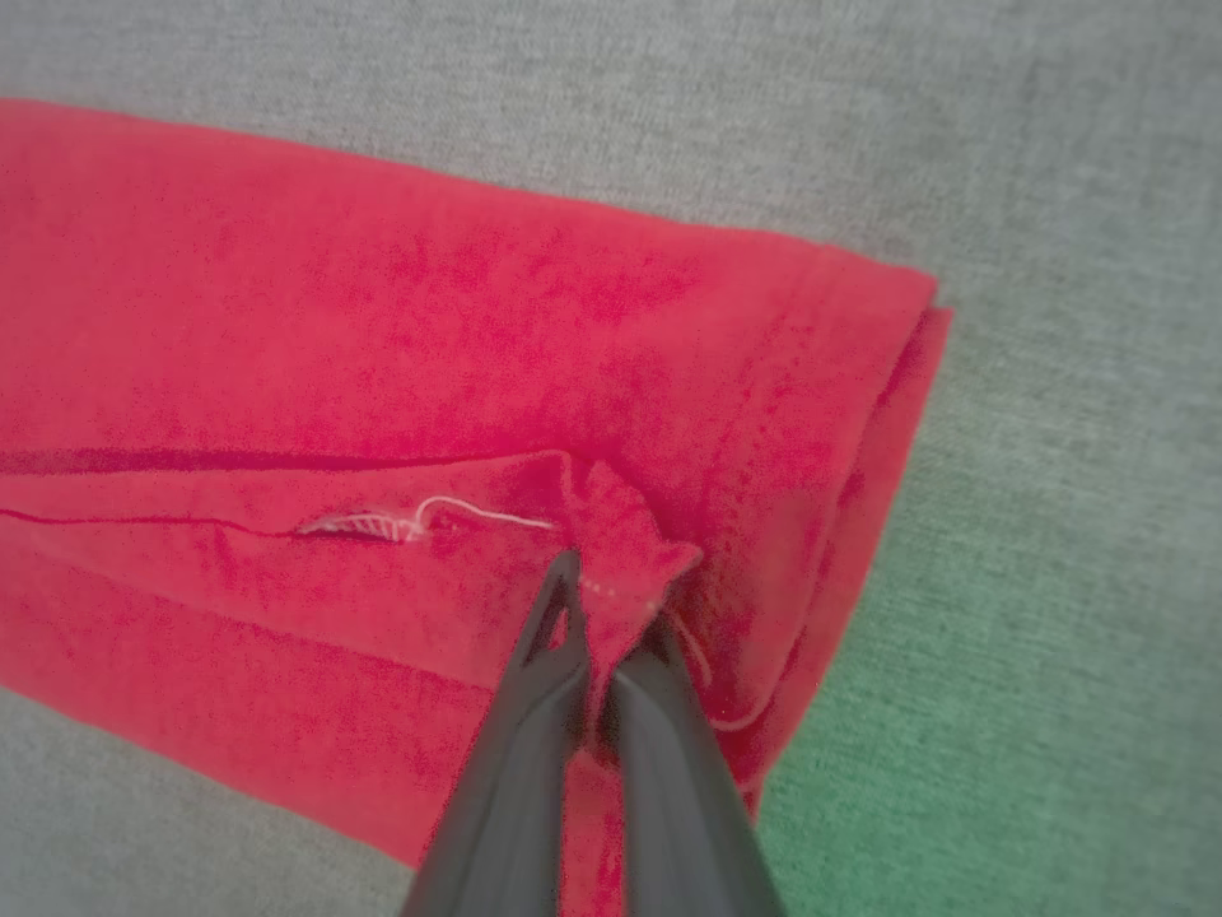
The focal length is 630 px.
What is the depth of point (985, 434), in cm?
10.0
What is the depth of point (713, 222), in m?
0.113
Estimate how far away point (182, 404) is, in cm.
12.6
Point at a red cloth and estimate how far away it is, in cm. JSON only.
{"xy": [158, 341], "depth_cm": 12.8}
